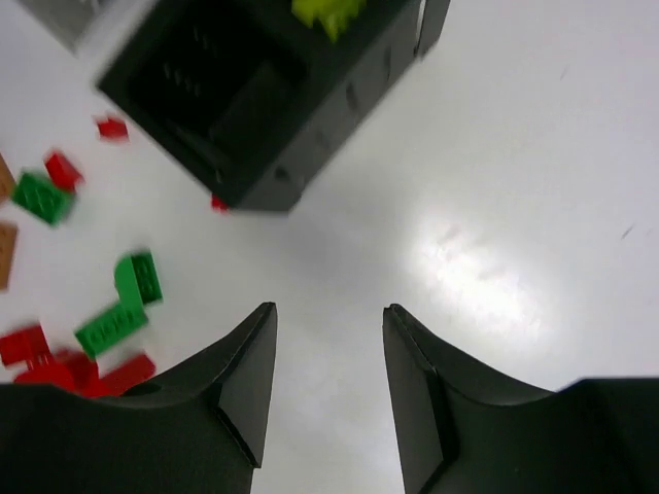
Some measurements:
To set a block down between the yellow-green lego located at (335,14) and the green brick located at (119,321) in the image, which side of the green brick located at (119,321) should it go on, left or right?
Right

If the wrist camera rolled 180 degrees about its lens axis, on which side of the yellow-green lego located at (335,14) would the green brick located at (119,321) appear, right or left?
Right

